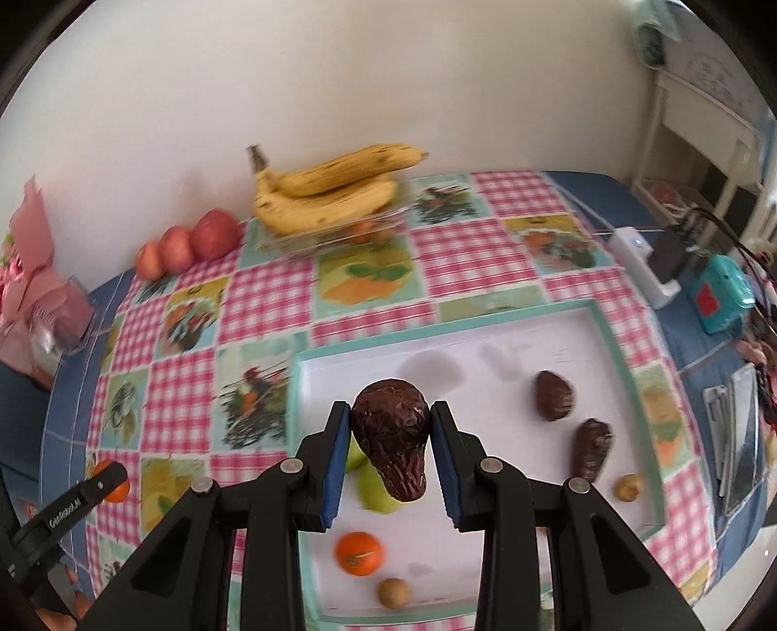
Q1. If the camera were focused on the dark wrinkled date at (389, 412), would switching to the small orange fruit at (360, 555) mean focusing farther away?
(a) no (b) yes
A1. (b)

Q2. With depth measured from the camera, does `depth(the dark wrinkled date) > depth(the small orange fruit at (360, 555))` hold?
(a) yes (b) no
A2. (b)

